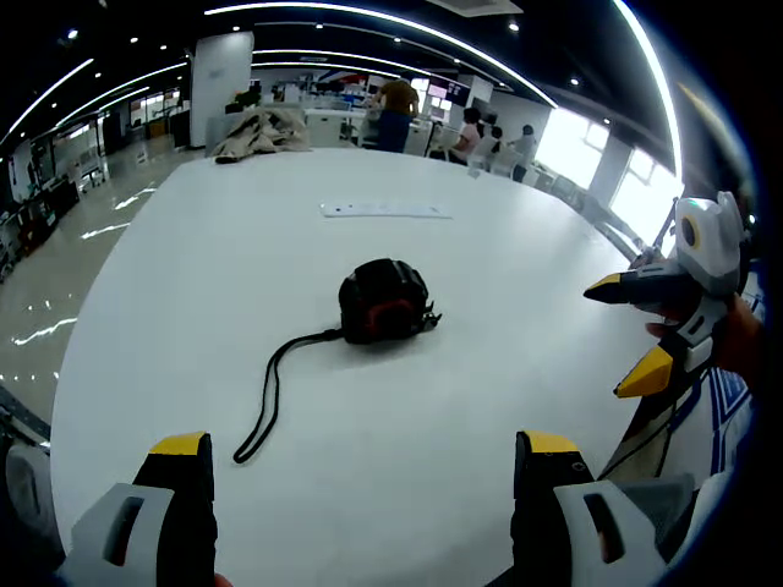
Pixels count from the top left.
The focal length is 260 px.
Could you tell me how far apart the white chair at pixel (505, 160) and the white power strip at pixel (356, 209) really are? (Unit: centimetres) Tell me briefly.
My estimate is 389.4 cm.
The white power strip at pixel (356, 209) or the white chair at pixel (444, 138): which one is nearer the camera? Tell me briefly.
The white power strip.
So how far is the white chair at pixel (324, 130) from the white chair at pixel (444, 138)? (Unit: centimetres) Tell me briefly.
It's about 166.1 cm.
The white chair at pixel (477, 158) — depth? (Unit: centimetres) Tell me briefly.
The depth is 268.2 cm.
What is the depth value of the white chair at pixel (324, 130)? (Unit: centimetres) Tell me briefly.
Estimated at 256.1 cm.
